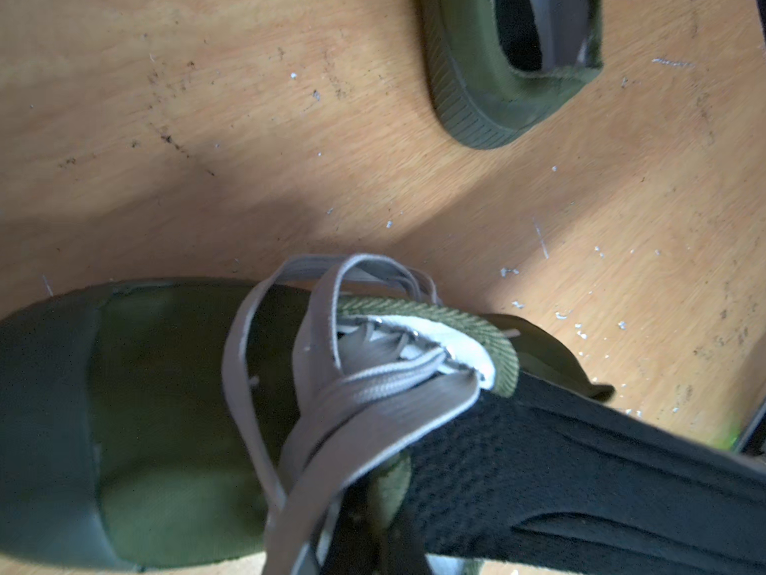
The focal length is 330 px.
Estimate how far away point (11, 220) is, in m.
0.137
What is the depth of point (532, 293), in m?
0.249
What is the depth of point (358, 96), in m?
0.194
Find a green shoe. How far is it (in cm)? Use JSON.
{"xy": [510, 92], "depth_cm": 17.0}
